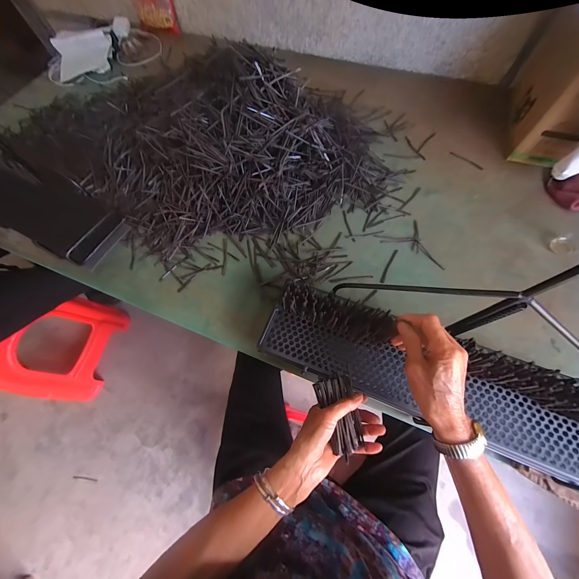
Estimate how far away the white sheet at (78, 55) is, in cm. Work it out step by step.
Edges: (54, 49), (110, 35)
True size ≈ 20.8 cm
Size in pixels = √((110 - 54)² + (49 - 35)²) = 58 px
Focal length ≈ 250 px
Depth = focal length · true size / size in pixels = 250 · 20.8 / 58 = 89.7 cm
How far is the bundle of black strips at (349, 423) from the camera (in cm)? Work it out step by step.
Edges: (323, 378), (347, 460)
True size ≈ 13.0 cm
Size in pixels = √((347 - 323)² + (460 - 378)²) = 85 px
Depth = focal length · true size / size in pixels = 250 · 13.0 / 85 = 38.2 cm
